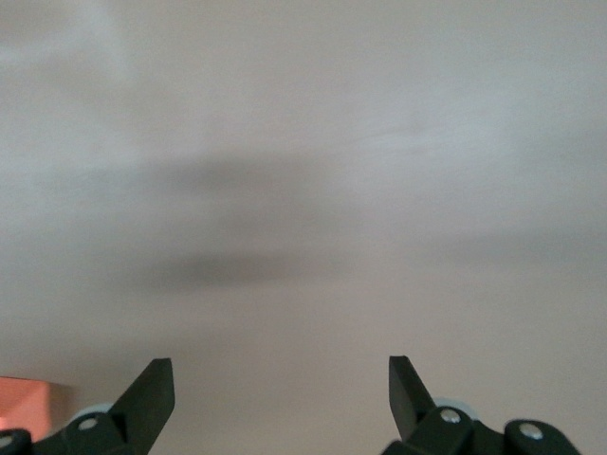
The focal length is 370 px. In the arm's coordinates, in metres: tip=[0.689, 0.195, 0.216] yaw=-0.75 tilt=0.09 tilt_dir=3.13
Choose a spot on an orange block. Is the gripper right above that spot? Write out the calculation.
Orange block: pixel (24, 397)
Spot straight below the gripper: (306, 250)
Offset right in the picture ≈ -0.306 m
Offset up in the picture ≈ -0.158 m
Picture right, in the arm's axes = (cos(yaw), sin(yaw)) = (cos(-0.75), sin(-0.75)) = (0.732, -0.682)
Picture up, in the arm's axes = (-sin(yaw), cos(yaw)) = (0.682, 0.732)
Move = offset right * picture right + offset up * picture up = -0.306 * (0.732, -0.682) + (-0.158) * (0.682, 0.732) = (-0.332, 0.093) m
New position = tip + move = (0.689, 0.195) + (-0.332, 0.093) = (0.357, 0.288) m
Distance to move = sqrt((-0.332)^2 + 0.093^2) = 0.345 m
Lined up (within 0.02 m)? 0.345 >= 0.02, so no
